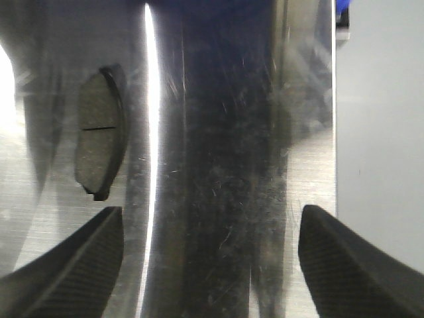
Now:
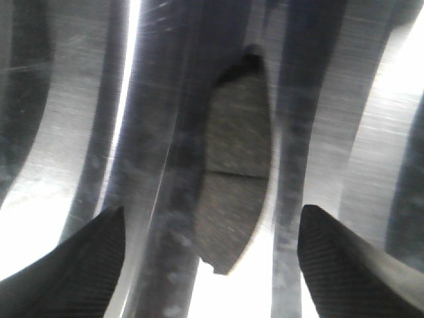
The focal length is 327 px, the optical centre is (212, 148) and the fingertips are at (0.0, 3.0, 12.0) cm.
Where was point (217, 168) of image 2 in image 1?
[85, 126]
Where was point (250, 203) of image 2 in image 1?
[105, 143]
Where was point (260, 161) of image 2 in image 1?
[109, 117]
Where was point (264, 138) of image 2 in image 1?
[109, 104]
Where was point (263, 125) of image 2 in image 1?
[108, 97]
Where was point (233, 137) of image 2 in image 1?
[92, 106]
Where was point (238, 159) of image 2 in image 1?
[95, 118]
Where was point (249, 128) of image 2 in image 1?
[100, 100]
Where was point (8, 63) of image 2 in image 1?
out of view
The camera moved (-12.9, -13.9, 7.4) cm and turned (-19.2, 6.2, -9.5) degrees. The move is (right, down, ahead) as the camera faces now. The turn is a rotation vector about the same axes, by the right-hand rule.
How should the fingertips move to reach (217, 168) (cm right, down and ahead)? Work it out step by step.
Match in image 1: (85, 126)
Lens distortion: small
Without the rotation = (85, 126) rotated by (19.2, -6.2, 9.5) degrees = (43, -23)
Shift in y = -23 - 168 = -191 px
Pixels from centre = -23 - 148 = -171 px
Depth = (focal length · move down - pixels from centre · move ahead) / shift = (327 · (-13.9) - (-171) · 7.4) / (-191) = (-4545.3 - (-1265.4)) / (-191) = -3279.9 / (-191) = 17.2 cm
Right of the camera = (x - centre x) · depth / focal length = (217 - 212) · 17.2 / 327 = 0.3 cm
Down from the camera = (y - centre y) · depth / focal length = (168 - 148) · 17.2 / 327 = 1.1 cm
Offset = (right, down, depth) - fingertips = (0.3, 1.1, 17.2) - (0.0, 3.0, 12.0) = (0.3, -1.9, 5.2) cm
Between the fingers? no
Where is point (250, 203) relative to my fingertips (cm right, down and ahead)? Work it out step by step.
Match in image 1: (105, 143)
Lens distortion: small
Without the rotation = (105, 143) rotated by (19.2, -6.2, 9.5) degrees = (66, 2)
Shift in y = 2 - 203 = -201 px
Pixels from centre = 2 - 148 = -146 px
Depth = (focal length · move down - pixels from centre · move ahead) / shift = (327 · (-13.9) - (-146) · 7.4) / (-201) = (-4545.3 - (-1080.4)) / (-201) = -3464.9 / (-201) = 17.2 cm
Right of the camera = (x - centre x) · depth / focal length = (250 - 212) · 17.2 / 327 = 2.0 cm
Down from the camera = (y - centre y) · depth / focal length = (203 - 148) · 17.2 / 327 = 2.9 cm
Offset = (right, down, depth) - fingertips = (2.0, 2.9, 17.2) - (0.0, 3.0, 12.0) = (2.0, -0.1, 5.2) cm
Between the fingers? no
